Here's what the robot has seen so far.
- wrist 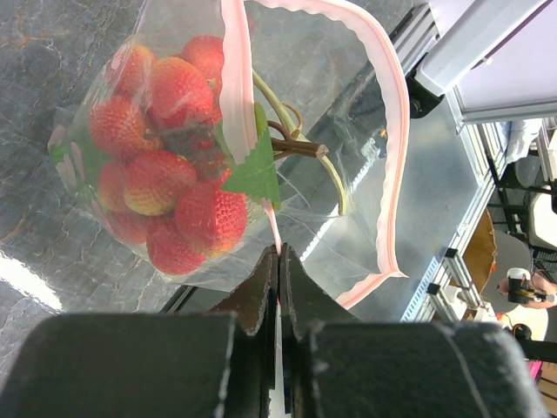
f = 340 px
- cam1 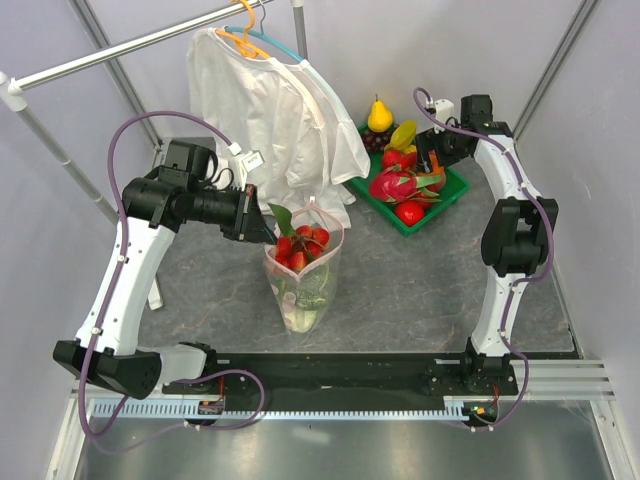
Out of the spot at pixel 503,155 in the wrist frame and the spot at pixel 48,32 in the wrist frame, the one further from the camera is the spot at pixel 503,155 in the wrist frame.
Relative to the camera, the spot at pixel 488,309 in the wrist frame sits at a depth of 1.001 meters.
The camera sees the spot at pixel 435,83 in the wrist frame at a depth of 0.488 meters.
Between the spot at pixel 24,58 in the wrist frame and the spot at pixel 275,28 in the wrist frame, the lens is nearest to the spot at pixel 24,58 in the wrist frame.
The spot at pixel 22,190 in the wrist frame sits 0.331 meters from the camera.
